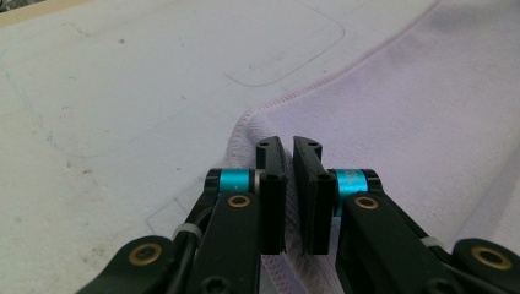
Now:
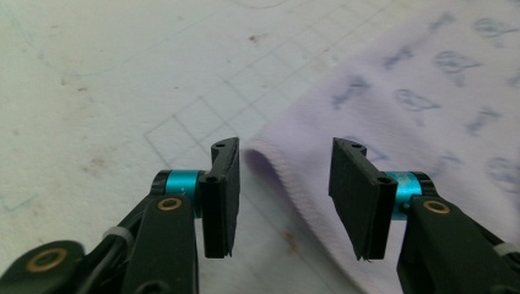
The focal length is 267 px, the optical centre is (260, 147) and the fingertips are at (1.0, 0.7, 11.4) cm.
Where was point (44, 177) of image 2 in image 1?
[43, 269]
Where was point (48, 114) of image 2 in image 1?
[52, 199]
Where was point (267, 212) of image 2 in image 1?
out of view
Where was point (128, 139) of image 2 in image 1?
[129, 224]
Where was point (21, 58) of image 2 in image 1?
[31, 140]
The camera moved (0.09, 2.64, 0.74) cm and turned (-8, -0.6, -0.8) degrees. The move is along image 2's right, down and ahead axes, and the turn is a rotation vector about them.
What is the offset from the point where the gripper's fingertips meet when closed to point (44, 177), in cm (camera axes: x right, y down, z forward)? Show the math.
Match in image 1: (43, 269)
Lens distortion: small
With the camera's turn undone = (43, 269) rotated by (8, 0.6, 0.8) degrees = (57, 223)
Disparity in y = 223 − 177 = 46 px
Pixels from centre = 223 − 147 = 76 px
Depth = (focal length × move down − pixels from centre × move ahead) / disparity = (267 × 2.64 − 76 × 0.74) / 46 = (704.88 − 56.24) / 46 = 648.64 / 46 = 14.1 cm
Right of the camera = (x − centre x) × depth / focal length = (44 − 260) × 14.1 / 267 = -11.4 cm
Down from the camera = (y − centre y) × depth / focal length = (177 − 147) × 14.1 / 267 = 1.6 cm
From the fingertips = (right, down, depth) − fingertips = (-11.4, 1.6, 14.1) − (1.0, 0.7, 11.4) = (-12.4, 0.9, 2.7) cm
Is that point where the fingertips would close? no
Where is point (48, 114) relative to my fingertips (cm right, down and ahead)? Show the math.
Match in image 1: (52, 199)
Lens distortion: small
With the camera's turn undone = (52, 199) rotated by (8, 0.6, 0.8) degrees = (59, 158)
Disparity in y = 158 − 114 = 44 px
Pixels from centre = 158 − 147 = 11 px
Depth = (focal length × move down − pixels from centre × move ahead) / disparity = (267 × 2.64 − 11 × 0.74) / 44 = (704.88 − 8.14) / 44 = 696.74 / 44 = 15.8 cm
Right of the camera ≈ -12.7 cm
Down from the camera ≈ -2.0 cm
From the fingertips = (right, down, depth) − fingertips = (-12.7, -2.0, 15.8) − (1.0, 0.7, 11.4) = (-13.7, -2.7, 4.4) cm
Is that point where the fingertips would close? no
